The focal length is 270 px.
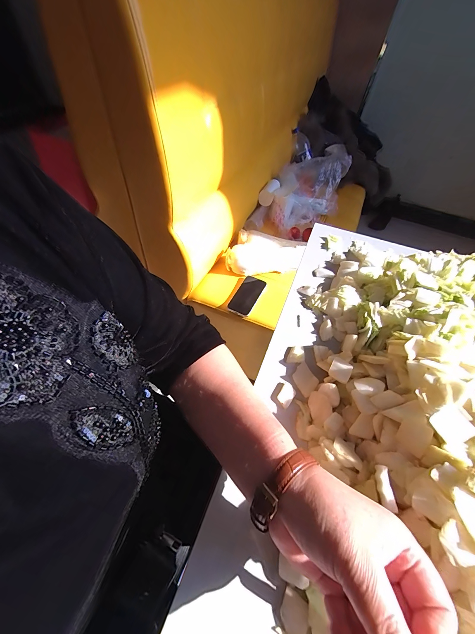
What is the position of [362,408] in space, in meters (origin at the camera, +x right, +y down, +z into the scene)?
(0.134, 0.098, 0.287)

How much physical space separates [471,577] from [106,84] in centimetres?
78.7

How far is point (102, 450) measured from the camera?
177 millimetres

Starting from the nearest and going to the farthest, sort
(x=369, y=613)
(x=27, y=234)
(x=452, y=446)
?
(x=369, y=613) < (x=27, y=234) < (x=452, y=446)

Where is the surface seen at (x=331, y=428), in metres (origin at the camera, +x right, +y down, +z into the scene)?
(0.101, 0.119, 0.284)

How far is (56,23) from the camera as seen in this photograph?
0.452 metres

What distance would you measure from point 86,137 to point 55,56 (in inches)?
4.96

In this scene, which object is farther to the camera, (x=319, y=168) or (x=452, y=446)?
(x=319, y=168)

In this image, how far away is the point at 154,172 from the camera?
1.912 feet

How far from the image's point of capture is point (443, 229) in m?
2.072

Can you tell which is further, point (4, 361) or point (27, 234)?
point (27, 234)

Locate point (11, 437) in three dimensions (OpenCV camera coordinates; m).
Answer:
(-0.125, 0.067, 0.148)

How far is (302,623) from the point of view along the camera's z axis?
21.0 centimetres

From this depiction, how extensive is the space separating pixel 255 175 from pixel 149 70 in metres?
0.752

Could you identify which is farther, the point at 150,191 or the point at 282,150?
the point at 282,150

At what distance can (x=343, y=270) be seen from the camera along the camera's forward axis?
0.463 m

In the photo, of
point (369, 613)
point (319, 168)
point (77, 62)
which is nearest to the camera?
point (369, 613)

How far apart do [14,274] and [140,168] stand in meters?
0.533

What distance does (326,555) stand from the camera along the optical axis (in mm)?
159

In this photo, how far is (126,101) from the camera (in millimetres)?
498

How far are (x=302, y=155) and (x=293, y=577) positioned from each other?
1563 millimetres

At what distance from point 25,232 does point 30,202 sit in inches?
0.81

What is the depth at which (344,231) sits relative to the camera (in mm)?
564
